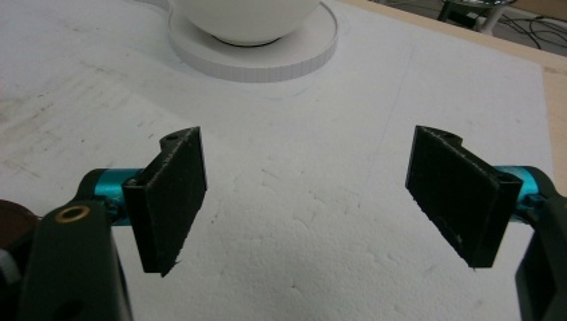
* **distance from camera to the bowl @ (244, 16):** 0.218m
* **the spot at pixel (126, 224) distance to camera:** 0.079m
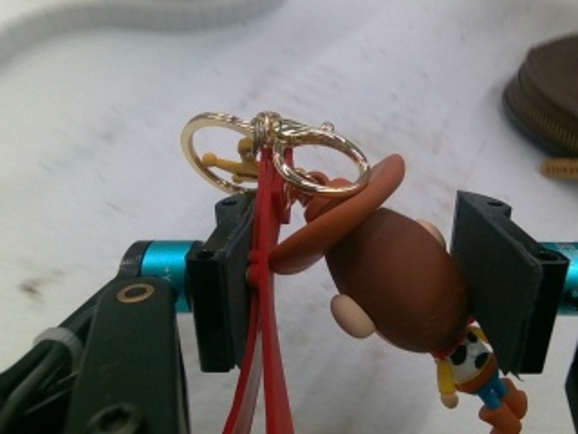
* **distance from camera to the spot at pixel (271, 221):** 0.100m
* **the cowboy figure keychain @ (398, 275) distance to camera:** 0.086m
